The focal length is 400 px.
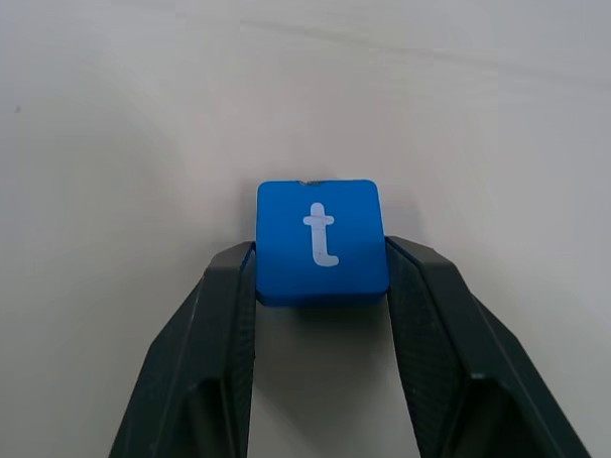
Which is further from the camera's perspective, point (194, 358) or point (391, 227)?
point (391, 227)

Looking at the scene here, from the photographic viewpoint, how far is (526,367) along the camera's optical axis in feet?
0.201

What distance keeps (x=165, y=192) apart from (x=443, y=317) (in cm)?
9.2

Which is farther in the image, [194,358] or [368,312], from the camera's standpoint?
[368,312]

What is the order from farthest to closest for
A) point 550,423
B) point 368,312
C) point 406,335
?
point 368,312
point 406,335
point 550,423

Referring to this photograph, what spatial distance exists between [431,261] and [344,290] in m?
0.022

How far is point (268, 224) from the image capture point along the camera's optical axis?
9.8 centimetres

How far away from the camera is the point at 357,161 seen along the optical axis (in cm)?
13.2

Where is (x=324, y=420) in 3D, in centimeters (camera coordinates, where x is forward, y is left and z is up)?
(9.5, -0.4, -4.6)

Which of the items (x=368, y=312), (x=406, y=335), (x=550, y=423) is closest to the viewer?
(x=550, y=423)

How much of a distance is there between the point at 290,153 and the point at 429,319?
0.263 feet

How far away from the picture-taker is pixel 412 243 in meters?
0.094

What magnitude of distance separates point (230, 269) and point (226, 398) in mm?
23

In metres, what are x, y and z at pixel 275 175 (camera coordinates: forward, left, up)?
(0.128, 0.010, 0.017)

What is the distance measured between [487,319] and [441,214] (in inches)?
2.39

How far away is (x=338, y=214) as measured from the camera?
100mm

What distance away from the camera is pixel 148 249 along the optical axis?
115mm

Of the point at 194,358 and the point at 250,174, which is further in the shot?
the point at 250,174

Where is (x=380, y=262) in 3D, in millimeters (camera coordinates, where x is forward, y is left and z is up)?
(95, -18, -8)

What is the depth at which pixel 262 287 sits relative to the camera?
0.299 ft

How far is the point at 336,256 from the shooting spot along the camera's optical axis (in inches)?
3.73

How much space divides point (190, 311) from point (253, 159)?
73 mm

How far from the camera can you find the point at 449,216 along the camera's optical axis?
124 millimetres
